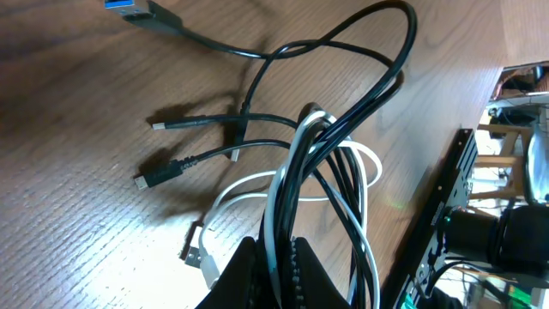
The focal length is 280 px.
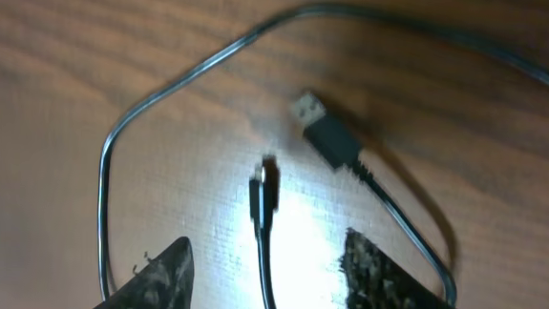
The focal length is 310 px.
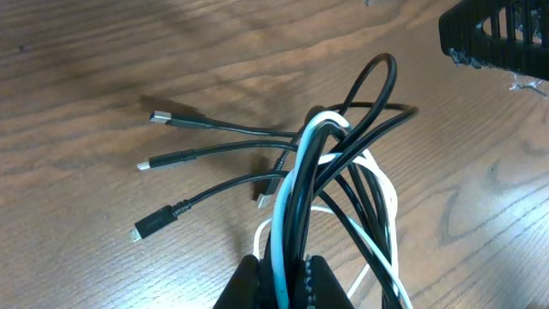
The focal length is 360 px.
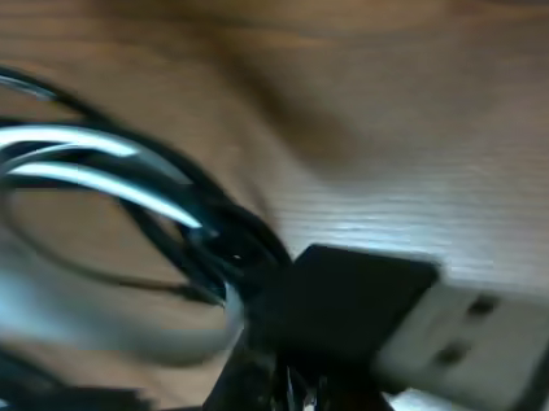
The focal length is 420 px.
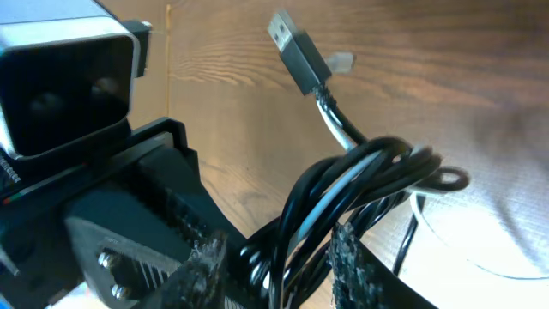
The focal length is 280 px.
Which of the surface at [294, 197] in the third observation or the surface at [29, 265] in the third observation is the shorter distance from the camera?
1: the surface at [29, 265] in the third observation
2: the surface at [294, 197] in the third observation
2
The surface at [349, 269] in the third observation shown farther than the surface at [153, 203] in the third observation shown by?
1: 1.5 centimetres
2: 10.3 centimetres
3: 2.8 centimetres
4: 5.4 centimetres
4
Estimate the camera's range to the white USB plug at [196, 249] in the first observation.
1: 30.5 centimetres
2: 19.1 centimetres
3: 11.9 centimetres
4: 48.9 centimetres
2
